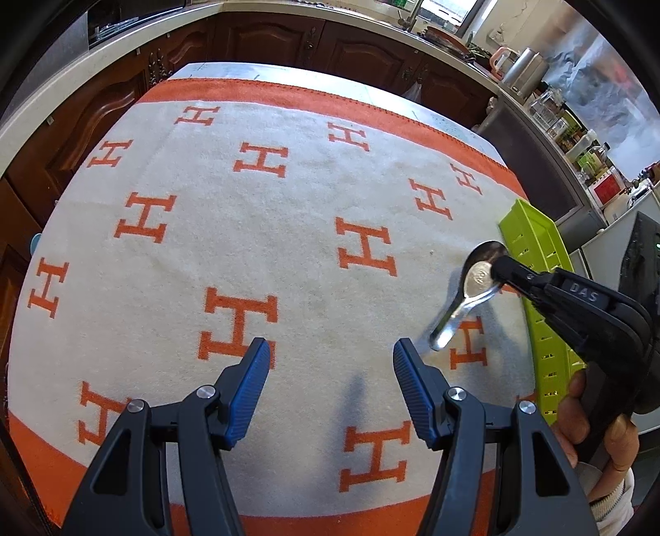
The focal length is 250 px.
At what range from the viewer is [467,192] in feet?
0.91

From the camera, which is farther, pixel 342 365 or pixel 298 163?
pixel 298 163

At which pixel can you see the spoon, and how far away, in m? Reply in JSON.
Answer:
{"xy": [474, 285], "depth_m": 0.175}

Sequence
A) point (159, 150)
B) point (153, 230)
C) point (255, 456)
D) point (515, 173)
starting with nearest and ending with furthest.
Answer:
point (255, 456) < point (153, 230) < point (159, 150) < point (515, 173)

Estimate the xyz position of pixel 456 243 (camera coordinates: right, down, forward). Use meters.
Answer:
(0.126, -0.036, 0.227)

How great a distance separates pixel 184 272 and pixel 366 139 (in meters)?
0.24

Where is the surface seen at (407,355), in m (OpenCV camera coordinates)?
(0.034, 0.032, 0.101)

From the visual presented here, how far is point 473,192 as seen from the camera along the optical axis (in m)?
0.28

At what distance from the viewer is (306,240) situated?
7.10 inches

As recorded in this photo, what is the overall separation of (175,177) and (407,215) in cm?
21.0

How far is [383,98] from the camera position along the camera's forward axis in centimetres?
35.3

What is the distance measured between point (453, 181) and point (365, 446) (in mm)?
304

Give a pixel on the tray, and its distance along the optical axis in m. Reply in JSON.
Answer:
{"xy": [532, 243], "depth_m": 0.216}

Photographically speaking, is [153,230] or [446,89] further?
[446,89]

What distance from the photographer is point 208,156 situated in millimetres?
191

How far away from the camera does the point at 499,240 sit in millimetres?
259

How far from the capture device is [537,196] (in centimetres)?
58.0

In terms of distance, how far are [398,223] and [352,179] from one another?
0.194 ft

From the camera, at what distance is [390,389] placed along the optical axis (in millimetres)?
151
